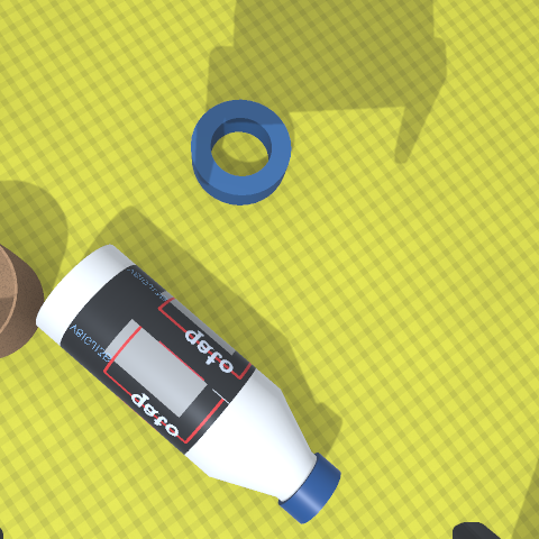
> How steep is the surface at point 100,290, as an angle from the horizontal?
13 degrees
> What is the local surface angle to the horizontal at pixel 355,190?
0 degrees
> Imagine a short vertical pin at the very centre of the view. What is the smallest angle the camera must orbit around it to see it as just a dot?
11 degrees
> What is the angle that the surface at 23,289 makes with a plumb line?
0 degrees
